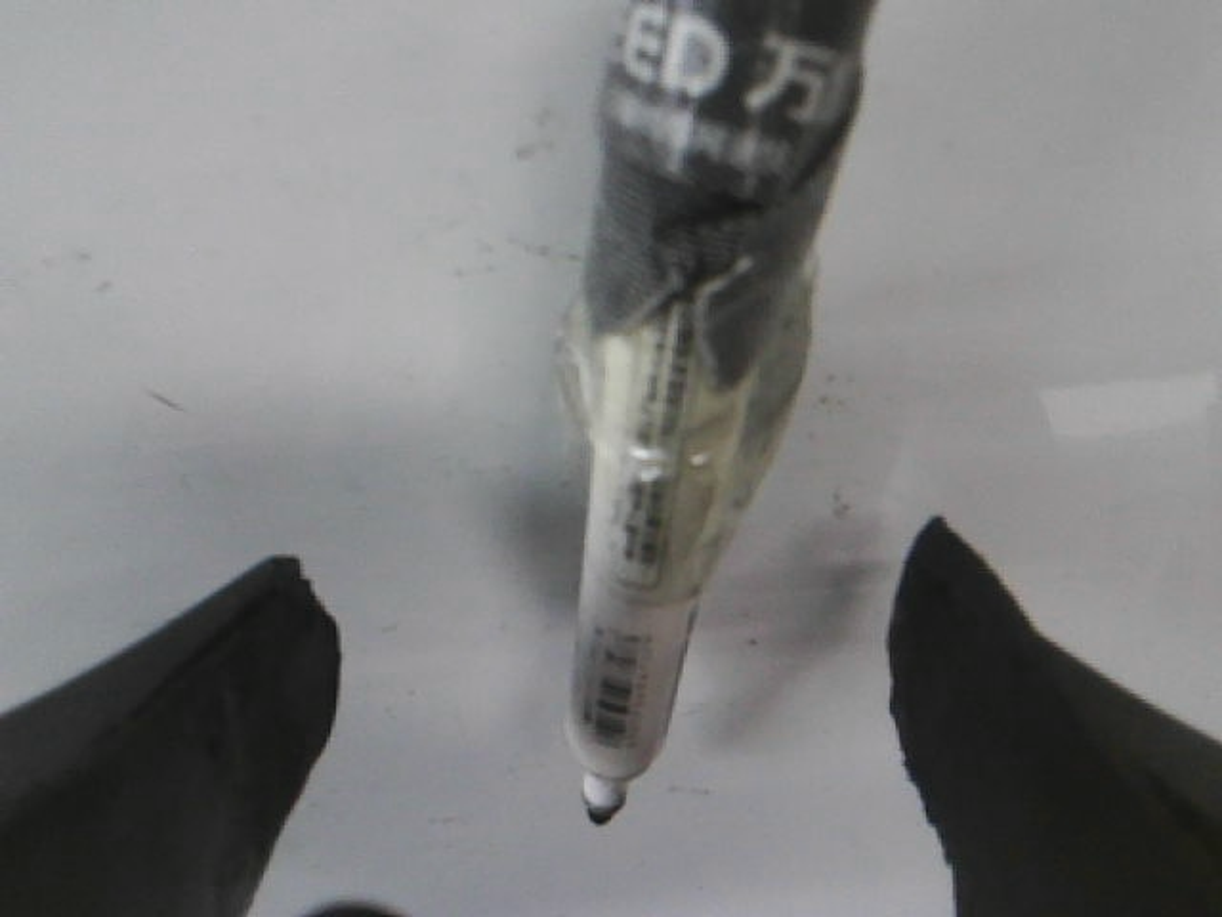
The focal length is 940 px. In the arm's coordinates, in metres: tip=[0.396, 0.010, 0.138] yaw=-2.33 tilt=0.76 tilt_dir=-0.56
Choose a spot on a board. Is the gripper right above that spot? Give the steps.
Board: at (289, 247)
Spot straight below the gripper: (610, 688)
Offset right in the picture ≈ -0.035 m
Offset up in the picture ≈ 0.045 m
Picture right, in the arm's axes = (cos(yaw), sin(yaw)) = (cos(-2.33), sin(-2.33)) = (-0.688, -0.725)
Picture up, in the arm's axes = (-sin(yaw), cos(yaw)) = (0.725, -0.688)
Move = offset right × picture right + offset up × picture up = -0.035 × (-0.688, -0.725) + 0.045 × (0.725, -0.688) = (0.057, -0.006) m
Goal = tip + move = (0.396, 0.010) + (0.057, -0.006) = (0.453, 0.004) m
Length of the move = √(0.057² + (-0.006)²) = 0.057 m
Lined up (within 0.02 m)? 0.057 ≥ 0.02, so no
